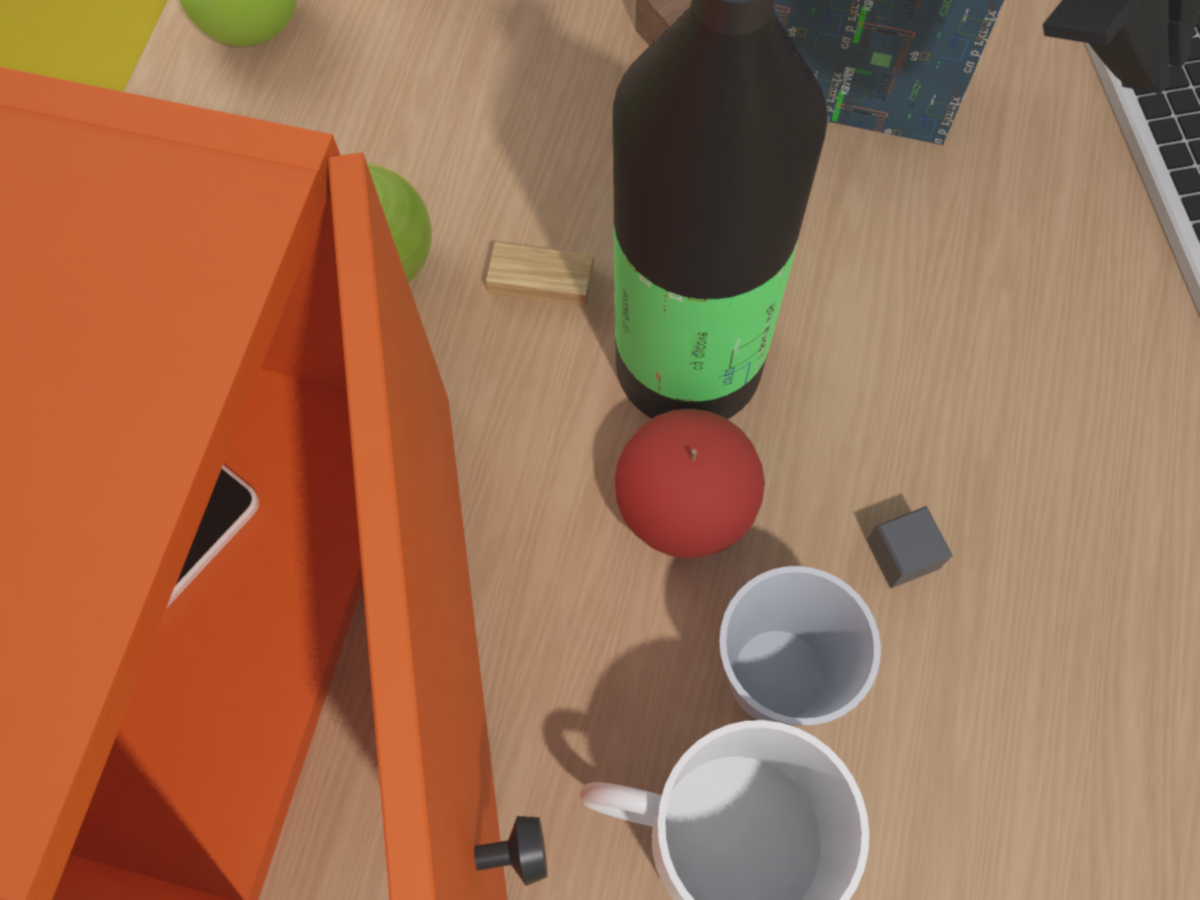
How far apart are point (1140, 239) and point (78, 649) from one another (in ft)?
2.089

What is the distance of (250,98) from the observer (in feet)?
2.509

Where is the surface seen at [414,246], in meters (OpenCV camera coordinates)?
(-0.107, -0.117, 0.664)

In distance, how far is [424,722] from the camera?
388 mm

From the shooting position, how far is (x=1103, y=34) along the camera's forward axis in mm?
376

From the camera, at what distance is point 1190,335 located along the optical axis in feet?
2.261

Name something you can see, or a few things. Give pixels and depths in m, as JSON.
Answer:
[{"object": "mug", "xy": [751, 818], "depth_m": 0.590}, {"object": "cup", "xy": [799, 646], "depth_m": 0.621}]

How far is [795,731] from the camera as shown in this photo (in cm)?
49.9

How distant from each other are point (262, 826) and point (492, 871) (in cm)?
13.1

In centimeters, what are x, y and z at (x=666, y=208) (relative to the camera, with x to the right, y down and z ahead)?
(2.7, -9.8, 47.0)

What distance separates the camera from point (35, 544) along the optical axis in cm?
39.8

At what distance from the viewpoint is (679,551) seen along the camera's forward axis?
603mm

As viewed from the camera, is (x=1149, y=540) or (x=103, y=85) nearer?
(x=1149, y=540)

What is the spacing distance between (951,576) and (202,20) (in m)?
0.574

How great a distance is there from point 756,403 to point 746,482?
0.320ft

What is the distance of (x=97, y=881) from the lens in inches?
19.07

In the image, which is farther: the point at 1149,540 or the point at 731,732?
the point at 1149,540

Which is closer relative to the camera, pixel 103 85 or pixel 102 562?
pixel 102 562
